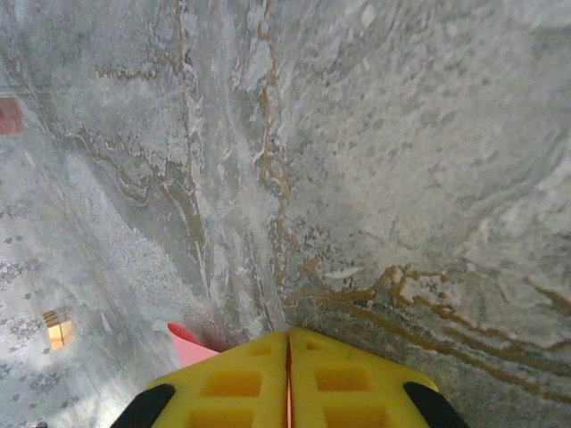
Question: Depth of pixel (384,245) from the viewer (mm)?
Answer: Pixel (384,245) sits 66 millimetres from the camera.

Question: So how far away from us is pixel (341,374) in this picture (mm)?
Answer: Pixel (341,374) appears at a camera distance of 72 millimetres.

Question: Which has the larger distance to the camera, pixel (20,74) or pixel (262,100)?
Answer: Of pixel (20,74) and pixel (262,100), the more remote from the camera is pixel (20,74).

